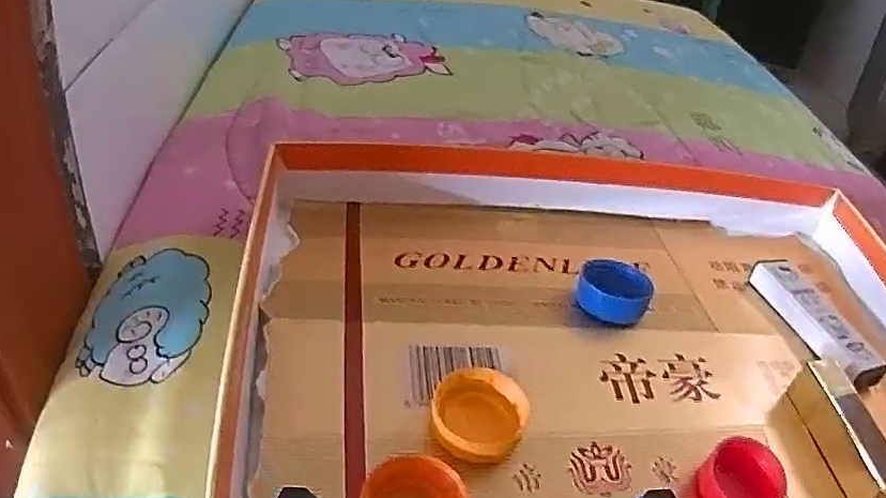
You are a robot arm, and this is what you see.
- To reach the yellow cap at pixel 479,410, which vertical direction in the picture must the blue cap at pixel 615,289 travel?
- down
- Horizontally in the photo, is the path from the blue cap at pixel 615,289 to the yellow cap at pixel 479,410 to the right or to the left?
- left
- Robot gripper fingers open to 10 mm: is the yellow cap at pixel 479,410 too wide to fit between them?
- yep
